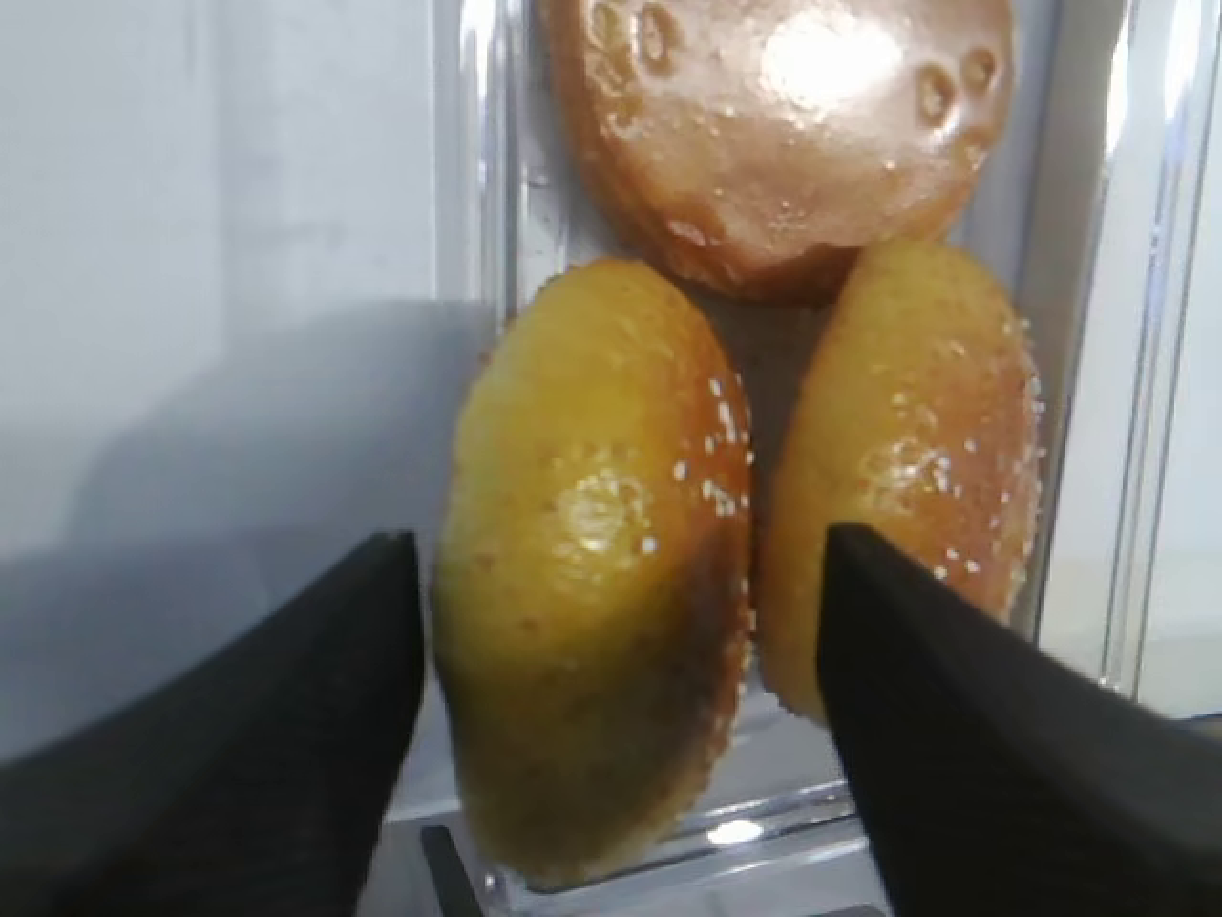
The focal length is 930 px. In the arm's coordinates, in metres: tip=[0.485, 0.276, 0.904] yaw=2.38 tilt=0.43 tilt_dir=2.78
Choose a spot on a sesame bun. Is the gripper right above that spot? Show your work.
Sesame bun: at (590, 572)
Spot straight below the gripper: (622, 631)
Error right in the image ≈ -0.008 m
Error up in the image ≈ 0.013 m
Image right, in the arm's axes = (cos(yaw), sin(yaw)) = (cos(2.38), sin(2.38)) = (-0.724, 0.690)
Image up, in the arm's axes = (-sin(yaw), cos(yaw)) = (-0.690, -0.724)
Move = error right * image right + error up * image up = -0.008 * (-0.724, 0.690) + 0.013 * (-0.690, -0.724) = (-0.003, -0.015) m
Goal = tip + move = (0.485, 0.276) + (-0.003, -0.015) = (0.482, 0.261) m
Distance to move = sqrt((-0.003)^2 + (-0.015)^2) = 0.015 m
Lined up (within 0.02 m)? 0.015 < 0.02, so yes
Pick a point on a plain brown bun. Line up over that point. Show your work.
Plain brown bun: at (783, 113)
Spot straight below the gripper: (622, 631)
Error right in the image ≈ 0.054 m
Error up in the image ≈ 0.071 m
Image right, in the arm's axes = (cos(yaw), sin(yaw)) = (cos(2.38), sin(2.38)) = (-0.724, 0.690)
Image up, in the arm's axes = (-sin(yaw), cos(yaw)) = (-0.690, -0.724)
Move = error right * image right + error up * image up = 0.054 * (-0.724, 0.690) + 0.071 * (-0.690, -0.724) = (-0.088, -0.014) m
Goal = tip + move = (0.485, 0.276) + (-0.088, -0.014) = (0.397, 0.262) m
Distance to move = sqrt((-0.088)^2 + (-0.014)^2) = 0.089 m
Lined up before moving (within 0.02 m)? 0.089 >= 0.02, so no
